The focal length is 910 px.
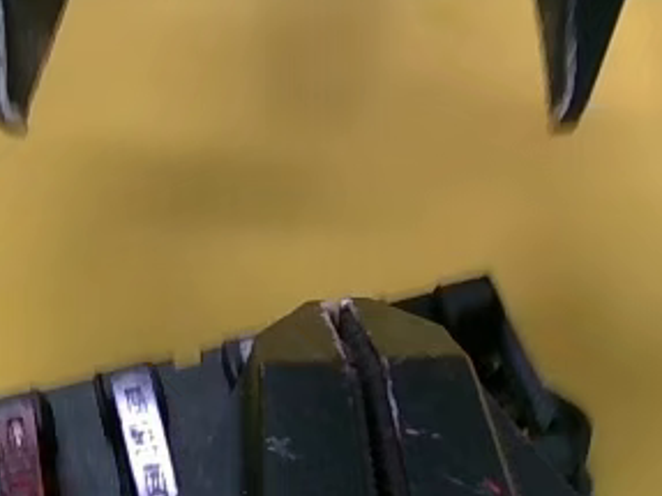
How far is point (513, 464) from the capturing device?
71mm

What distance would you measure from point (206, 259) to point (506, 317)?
5.8 cm

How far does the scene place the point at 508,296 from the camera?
0.162 metres

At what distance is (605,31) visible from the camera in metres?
0.123

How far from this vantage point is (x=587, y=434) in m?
0.141

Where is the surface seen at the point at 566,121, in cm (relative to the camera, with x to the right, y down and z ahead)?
(3.1, -1.7, 12.5)

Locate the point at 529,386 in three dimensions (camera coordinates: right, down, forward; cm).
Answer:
(2.7, 1.9, 12.8)

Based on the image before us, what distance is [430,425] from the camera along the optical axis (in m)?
0.070

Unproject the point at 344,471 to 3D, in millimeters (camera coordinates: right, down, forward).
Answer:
(1, 16, 66)

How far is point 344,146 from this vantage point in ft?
0.598

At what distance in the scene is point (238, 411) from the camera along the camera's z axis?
0.076m

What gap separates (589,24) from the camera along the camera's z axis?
12.3 centimetres

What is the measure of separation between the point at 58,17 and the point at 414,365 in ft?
0.296

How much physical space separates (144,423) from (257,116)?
0.082m

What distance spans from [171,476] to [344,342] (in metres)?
0.045

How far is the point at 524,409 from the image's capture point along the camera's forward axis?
127 millimetres

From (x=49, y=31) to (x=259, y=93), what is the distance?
0.206 feet
